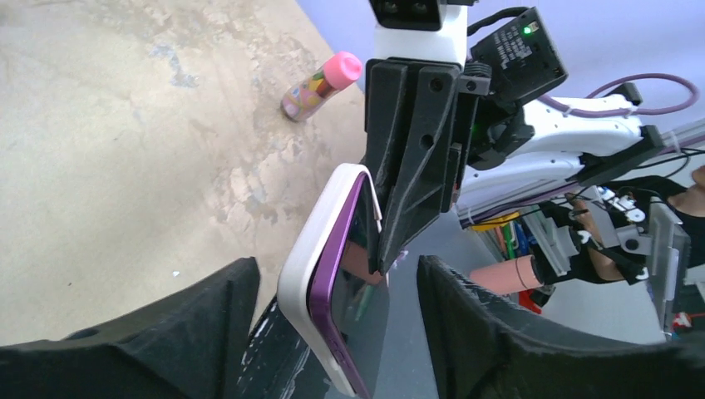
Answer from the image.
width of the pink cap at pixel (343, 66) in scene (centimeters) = 5.0
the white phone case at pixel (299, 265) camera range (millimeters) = 128
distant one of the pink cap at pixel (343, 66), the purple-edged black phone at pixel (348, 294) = pink cap
